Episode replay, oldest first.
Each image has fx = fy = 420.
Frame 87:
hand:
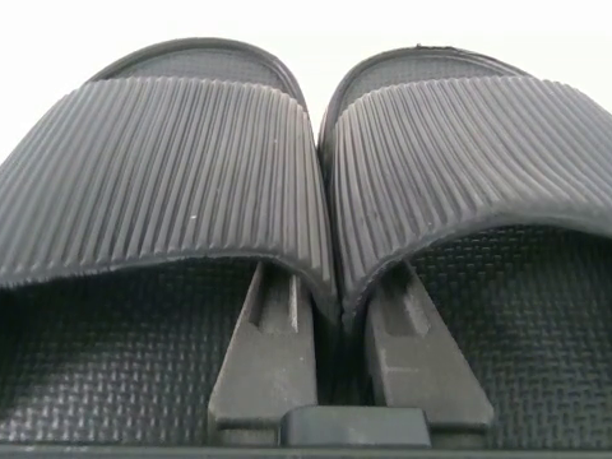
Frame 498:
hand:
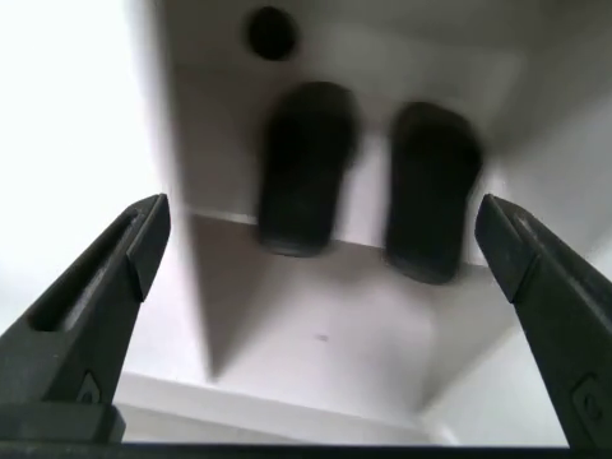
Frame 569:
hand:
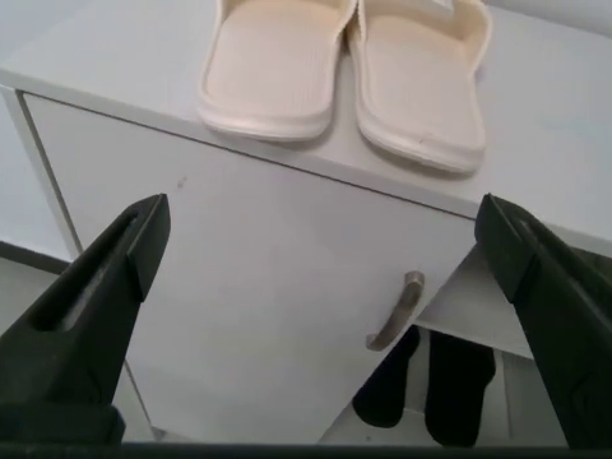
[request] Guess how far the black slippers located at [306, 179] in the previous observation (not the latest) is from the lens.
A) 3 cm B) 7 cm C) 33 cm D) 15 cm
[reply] C) 33 cm
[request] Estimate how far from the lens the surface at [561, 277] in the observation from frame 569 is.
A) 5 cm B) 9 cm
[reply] B) 9 cm
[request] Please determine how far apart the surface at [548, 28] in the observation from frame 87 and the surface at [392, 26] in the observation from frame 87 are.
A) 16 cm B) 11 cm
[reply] B) 11 cm
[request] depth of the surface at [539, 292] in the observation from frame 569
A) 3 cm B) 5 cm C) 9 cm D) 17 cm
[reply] C) 9 cm
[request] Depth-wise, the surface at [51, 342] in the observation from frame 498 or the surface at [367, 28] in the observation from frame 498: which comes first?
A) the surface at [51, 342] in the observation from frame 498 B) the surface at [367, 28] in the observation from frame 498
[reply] A) the surface at [51, 342] in the observation from frame 498
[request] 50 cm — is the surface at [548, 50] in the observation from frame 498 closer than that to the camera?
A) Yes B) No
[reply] A) Yes
